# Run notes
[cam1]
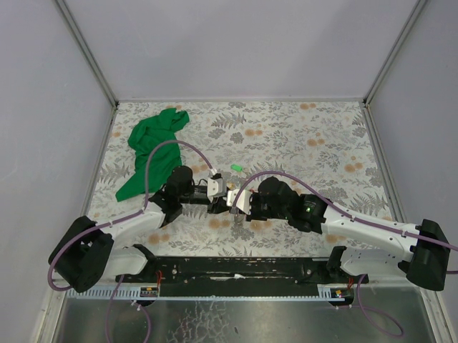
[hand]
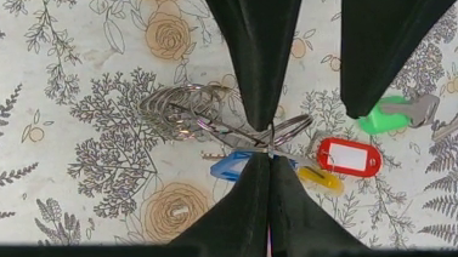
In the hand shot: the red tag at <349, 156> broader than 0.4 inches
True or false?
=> True.
